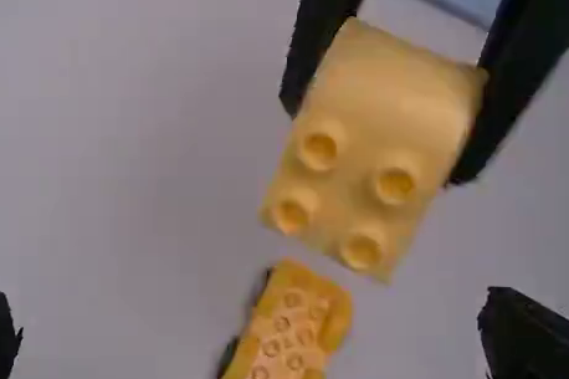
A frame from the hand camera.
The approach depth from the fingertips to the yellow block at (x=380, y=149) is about 1.3 cm.
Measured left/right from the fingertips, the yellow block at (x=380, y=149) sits 2.5 cm right.
